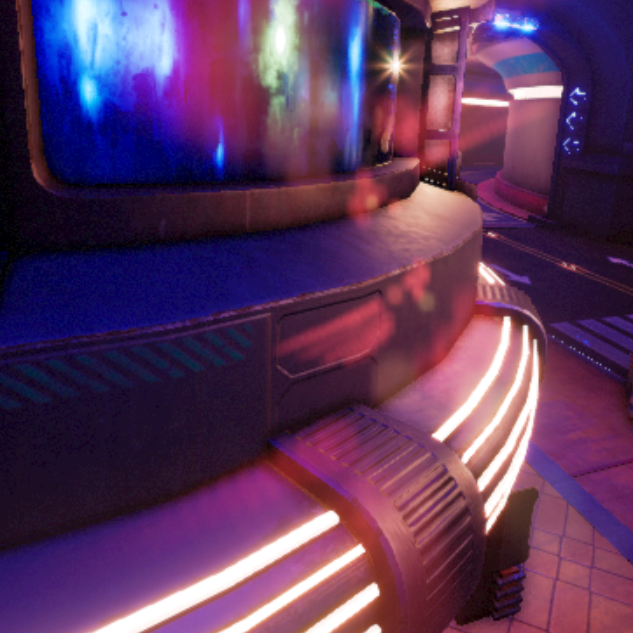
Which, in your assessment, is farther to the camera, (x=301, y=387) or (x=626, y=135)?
(x=626, y=135)

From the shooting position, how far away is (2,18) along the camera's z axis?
6.25 feet

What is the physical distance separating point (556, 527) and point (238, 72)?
8.59 meters

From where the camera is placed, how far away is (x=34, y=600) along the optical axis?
5.95ft

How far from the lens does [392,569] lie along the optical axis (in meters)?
1.93

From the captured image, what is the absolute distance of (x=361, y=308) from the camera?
8.04 feet

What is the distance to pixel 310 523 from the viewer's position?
2025 mm

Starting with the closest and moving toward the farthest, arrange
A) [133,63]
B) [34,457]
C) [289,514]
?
[34,457] → [289,514] → [133,63]

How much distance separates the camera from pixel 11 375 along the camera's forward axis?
1.81 m

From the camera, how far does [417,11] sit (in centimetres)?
336

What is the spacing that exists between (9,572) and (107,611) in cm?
36

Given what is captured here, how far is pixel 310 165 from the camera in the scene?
3.02m

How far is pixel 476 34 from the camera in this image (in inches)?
1219

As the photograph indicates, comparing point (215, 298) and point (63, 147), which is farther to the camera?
point (63, 147)

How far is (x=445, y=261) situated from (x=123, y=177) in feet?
5.31

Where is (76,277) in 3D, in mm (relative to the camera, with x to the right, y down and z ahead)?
(-830, -157, 2115)

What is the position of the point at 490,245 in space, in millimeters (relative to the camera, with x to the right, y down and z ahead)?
(8810, -3620, 26977)

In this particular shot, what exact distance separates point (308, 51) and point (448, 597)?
2525mm

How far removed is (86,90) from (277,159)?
0.90 m

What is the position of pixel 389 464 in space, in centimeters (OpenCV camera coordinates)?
(29, 54, 219)

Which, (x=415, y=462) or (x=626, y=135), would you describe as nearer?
(x=415, y=462)

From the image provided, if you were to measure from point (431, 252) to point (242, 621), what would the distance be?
6.06 ft

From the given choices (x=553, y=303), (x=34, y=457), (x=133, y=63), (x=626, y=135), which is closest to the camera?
(x=34, y=457)
